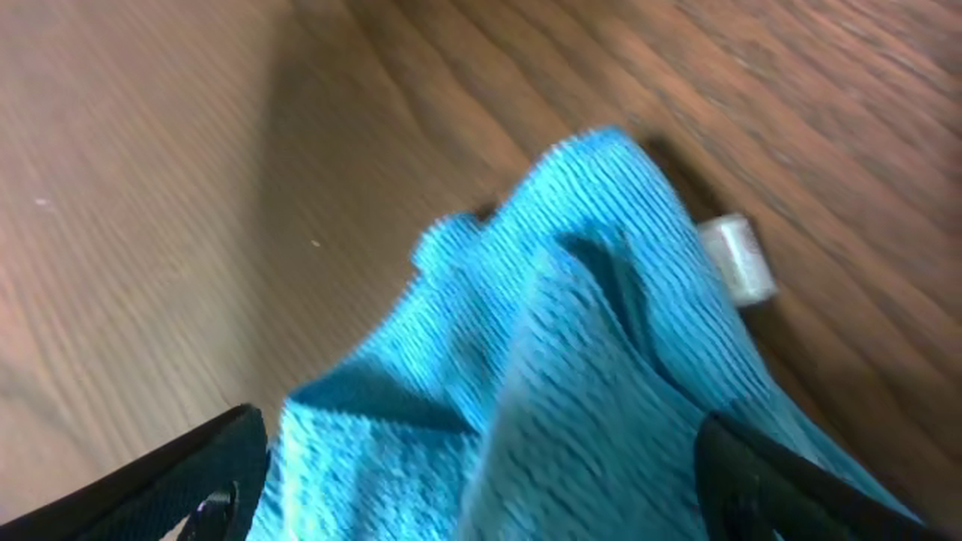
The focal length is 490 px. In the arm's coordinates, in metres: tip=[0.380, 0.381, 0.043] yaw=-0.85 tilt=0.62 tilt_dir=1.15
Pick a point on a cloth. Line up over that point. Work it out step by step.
Cloth: at (499, 423)
Where the gripper would land: (482, 441)
Offset right in the image: about 0.003 m
Offset up in the image: about 0.004 m
Image right, in the arm's axes = (cos(yaw), sin(yaw)) = (cos(-0.85), sin(-0.85)) = (0.660, -0.751)
Image up, in the arm's axes = (-sin(yaw), cos(yaw)) = (0.751, 0.660)
Move = offset right * image right + offset up * image up = 0.003 * (0.660, -0.751) + 0.004 * (0.751, 0.660) = (0.005, 0.000) m
Target = tip + move = (0.380, 0.381) + (0.005, 0.000) = (0.385, 0.381) m
Distance to move = sqrt(0.005^2 + 0.000^2) = 0.005 m
Lined up before moving (within 0.02 m)? 0.005 < 0.02, so yes
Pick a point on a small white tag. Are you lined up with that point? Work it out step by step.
Small white tag: at (729, 241)
Where the gripper would land: (482, 441)
Offset right in the image: about 0.057 m
Offset up in the image: about 0.046 m
Image right, in the arm's axes = (cos(yaw), sin(yaw)) = (cos(-0.85), sin(-0.85)) = (0.660, -0.751)
Image up, in the arm's axes = (-sin(yaw), cos(yaw)) = (0.751, 0.660)
Move = offset right * image right + offset up * image up = 0.057 * (0.660, -0.751) + 0.046 * (0.751, 0.660) = (0.072, -0.012) m
Target = tip + move = (0.380, 0.381) + (0.072, -0.012) = (0.452, 0.369) m
Distance to move = sqrt(0.072^2 + (-0.012)^2) = 0.073 m
Lined up (within 0.02 m)? 0.073 >= 0.02, so no
